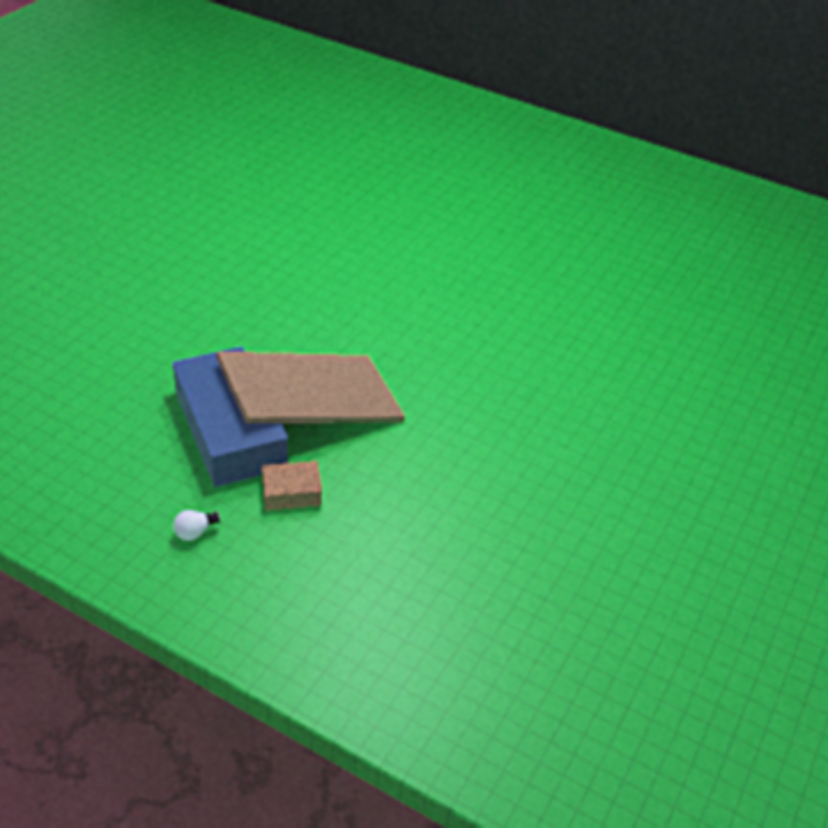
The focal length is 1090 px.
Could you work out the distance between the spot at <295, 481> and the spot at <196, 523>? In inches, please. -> 3.9
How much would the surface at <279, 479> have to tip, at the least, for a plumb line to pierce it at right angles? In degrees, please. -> 0
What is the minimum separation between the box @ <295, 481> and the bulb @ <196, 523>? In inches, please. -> 1.7
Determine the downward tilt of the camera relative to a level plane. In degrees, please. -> 43
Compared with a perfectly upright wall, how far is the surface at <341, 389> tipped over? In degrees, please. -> 72
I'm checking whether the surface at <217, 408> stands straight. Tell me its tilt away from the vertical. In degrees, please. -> 90
